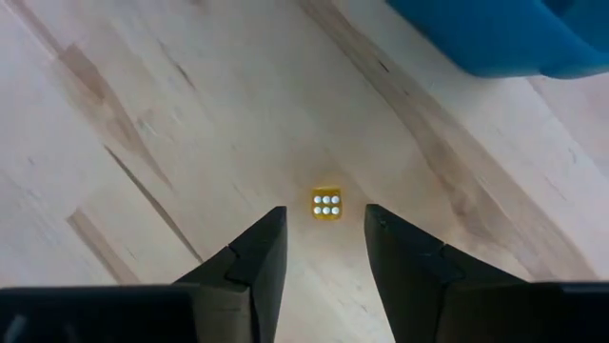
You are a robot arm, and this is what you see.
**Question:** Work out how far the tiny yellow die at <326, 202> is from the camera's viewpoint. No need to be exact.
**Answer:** ~5 in

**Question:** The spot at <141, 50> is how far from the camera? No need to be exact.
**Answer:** ~6 in

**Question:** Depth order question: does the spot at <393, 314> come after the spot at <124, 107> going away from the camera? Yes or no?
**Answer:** no

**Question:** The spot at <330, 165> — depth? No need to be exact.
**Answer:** ~6 in

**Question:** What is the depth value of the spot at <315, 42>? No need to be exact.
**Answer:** ~6 in

